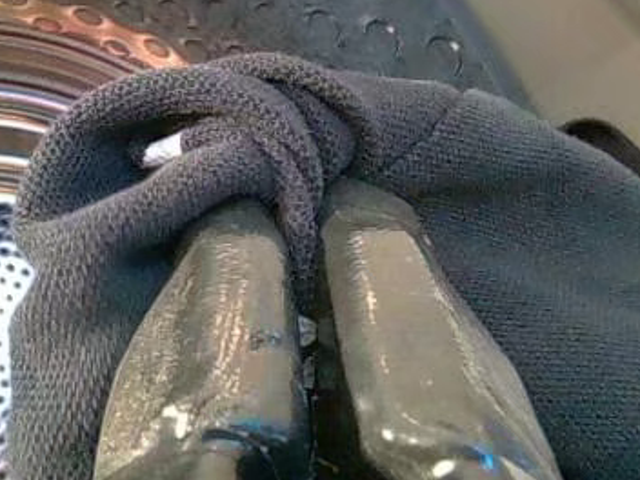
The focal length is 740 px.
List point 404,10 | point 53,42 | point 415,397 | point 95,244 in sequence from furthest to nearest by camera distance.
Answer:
point 53,42 → point 404,10 → point 95,244 → point 415,397

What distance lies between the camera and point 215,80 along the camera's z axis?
0.278ft

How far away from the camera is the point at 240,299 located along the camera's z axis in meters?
0.063

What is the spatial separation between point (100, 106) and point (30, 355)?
29 mm

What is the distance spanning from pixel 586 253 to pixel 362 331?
0.059 m

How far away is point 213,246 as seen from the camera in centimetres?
7.2

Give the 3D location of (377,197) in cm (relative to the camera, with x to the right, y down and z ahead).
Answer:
(0.7, -0.5, 8.9)

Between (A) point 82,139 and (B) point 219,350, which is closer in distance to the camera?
(B) point 219,350

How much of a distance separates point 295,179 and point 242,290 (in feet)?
0.068

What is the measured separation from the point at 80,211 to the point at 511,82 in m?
0.237

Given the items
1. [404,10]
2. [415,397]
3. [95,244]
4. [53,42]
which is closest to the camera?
[415,397]

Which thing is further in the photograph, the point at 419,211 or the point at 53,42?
the point at 53,42

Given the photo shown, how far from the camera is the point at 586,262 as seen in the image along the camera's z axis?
0.109m

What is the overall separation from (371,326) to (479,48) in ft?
0.862

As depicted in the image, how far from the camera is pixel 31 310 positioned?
0.080m

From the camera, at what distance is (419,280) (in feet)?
0.222

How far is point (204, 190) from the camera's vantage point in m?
0.079

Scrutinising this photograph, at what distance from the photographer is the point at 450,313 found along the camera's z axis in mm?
64

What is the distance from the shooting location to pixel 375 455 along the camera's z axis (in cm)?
5.5

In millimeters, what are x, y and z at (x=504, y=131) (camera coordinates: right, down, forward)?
(25, -15, 104)

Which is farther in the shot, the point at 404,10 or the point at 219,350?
the point at 404,10

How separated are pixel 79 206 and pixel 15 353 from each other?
18mm

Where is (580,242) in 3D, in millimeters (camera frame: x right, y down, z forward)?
(37, 0, 111)
